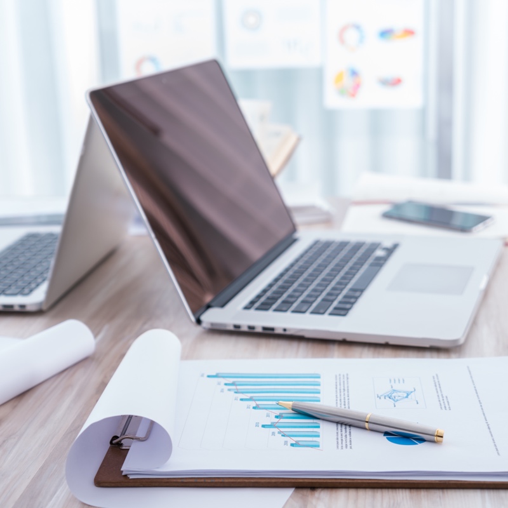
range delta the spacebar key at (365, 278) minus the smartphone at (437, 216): -0.217 meters
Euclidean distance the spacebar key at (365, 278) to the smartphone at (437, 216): 0.255 meters
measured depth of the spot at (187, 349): 0.920 meters
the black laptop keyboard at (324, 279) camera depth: 1.027 meters
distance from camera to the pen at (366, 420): 0.773 meters
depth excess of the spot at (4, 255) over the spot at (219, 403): 0.318 meters
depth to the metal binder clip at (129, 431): 0.782 meters
